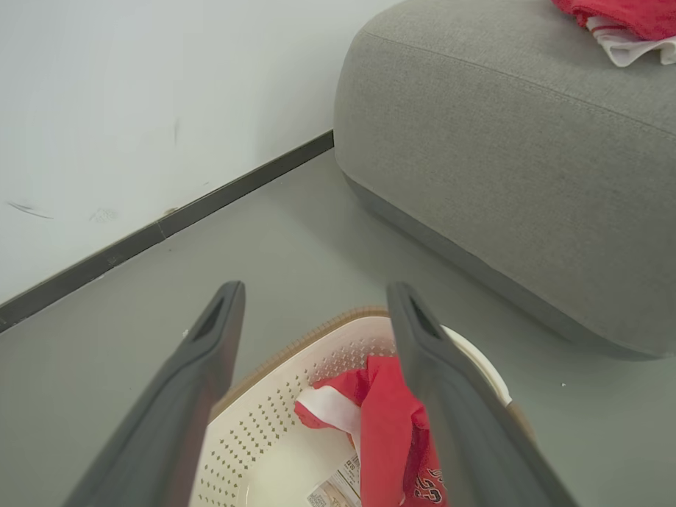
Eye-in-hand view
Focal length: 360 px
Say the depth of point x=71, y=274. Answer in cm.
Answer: Looks like 61.1 centimetres.
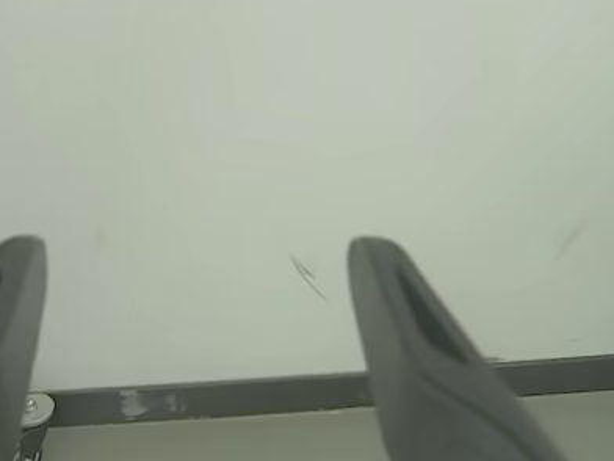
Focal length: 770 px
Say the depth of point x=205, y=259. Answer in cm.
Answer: Looks like 77.3 centimetres.
